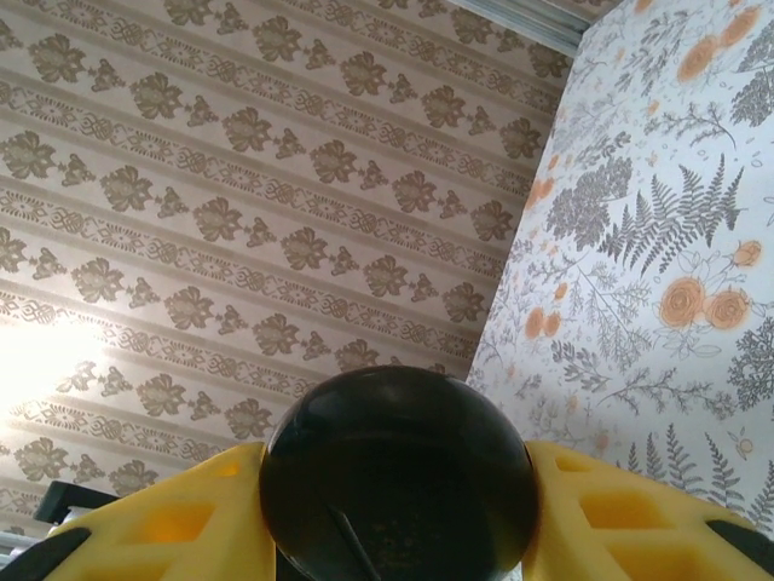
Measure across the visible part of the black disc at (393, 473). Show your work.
True size ≈ 4.6 cm
Endpoints: (261, 473), (531, 473)
Apparent size = 531 - 261 = 270 px
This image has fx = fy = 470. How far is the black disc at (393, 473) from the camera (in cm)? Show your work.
Distance from the camera = focal length * true size / apparent size = 470 * 4.6 / 270 = 8.0 cm
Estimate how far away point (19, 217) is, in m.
0.667
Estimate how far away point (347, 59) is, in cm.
72.0
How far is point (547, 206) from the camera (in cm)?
63.1
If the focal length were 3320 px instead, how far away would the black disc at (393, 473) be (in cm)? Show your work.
Distance from the camera = focal length * true size / apparent size = 3320 * 4.6 / 270 = 56.6 cm
